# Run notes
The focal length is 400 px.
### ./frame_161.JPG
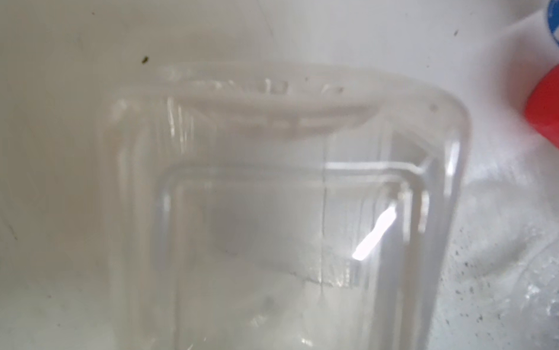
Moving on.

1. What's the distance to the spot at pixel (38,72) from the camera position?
12.2 centimetres.
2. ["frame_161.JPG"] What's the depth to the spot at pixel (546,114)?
13.6 centimetres.
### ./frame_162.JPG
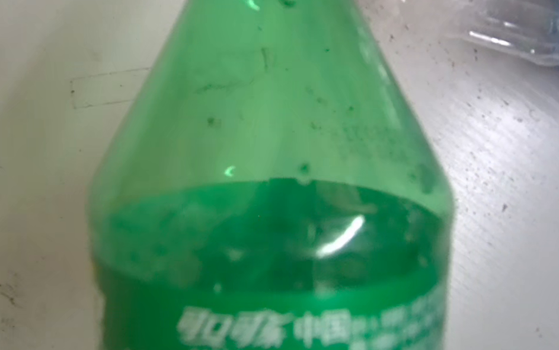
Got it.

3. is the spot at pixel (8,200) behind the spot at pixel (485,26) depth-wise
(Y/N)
Y.
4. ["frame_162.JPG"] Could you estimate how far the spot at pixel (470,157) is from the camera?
17.7 centimetres.
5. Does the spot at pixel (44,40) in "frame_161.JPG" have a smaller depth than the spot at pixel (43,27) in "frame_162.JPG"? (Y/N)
Y.
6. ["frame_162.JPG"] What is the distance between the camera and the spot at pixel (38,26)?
16.1 centimetres.
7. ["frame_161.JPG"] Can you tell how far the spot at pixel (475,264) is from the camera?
15.8 centimetres.
